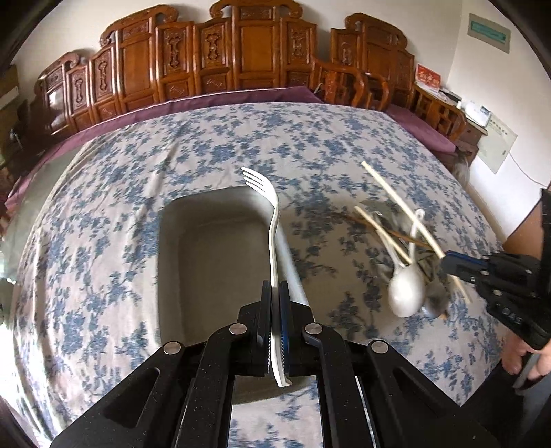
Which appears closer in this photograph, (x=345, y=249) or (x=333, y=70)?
(x=345, y=249)

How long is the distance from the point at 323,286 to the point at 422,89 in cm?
165.9

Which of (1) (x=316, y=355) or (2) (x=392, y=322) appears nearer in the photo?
(1) (x=316, y=355)

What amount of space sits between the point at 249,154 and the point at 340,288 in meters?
0.28

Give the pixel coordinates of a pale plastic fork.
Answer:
(273,253)

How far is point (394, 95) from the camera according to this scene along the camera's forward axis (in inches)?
43.05

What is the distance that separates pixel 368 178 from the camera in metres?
0.35

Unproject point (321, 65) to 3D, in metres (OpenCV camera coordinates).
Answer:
(0.243, -0.896, 0.839)

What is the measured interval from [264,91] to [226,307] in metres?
1.12

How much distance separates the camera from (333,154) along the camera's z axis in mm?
387

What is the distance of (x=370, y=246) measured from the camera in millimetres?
262

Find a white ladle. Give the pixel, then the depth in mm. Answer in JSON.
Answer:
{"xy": [406, 289], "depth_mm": 201}

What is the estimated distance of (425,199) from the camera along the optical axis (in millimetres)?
335

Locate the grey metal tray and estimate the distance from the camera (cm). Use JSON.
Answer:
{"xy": [172, 248], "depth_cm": 21.7}

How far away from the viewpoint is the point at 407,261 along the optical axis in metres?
0.24

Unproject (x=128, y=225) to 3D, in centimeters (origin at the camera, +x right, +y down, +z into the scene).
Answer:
(-21.4, -1.3, 25.7)

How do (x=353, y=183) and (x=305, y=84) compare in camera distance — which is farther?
(x=305, y=84)

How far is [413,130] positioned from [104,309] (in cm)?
122.1

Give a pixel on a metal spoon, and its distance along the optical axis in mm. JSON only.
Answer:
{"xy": [435, 303], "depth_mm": 207}

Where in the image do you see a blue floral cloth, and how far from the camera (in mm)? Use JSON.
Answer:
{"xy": [103, 214], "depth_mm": 268}

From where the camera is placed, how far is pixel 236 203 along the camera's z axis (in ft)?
0.81

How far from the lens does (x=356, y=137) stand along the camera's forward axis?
44.8 cm
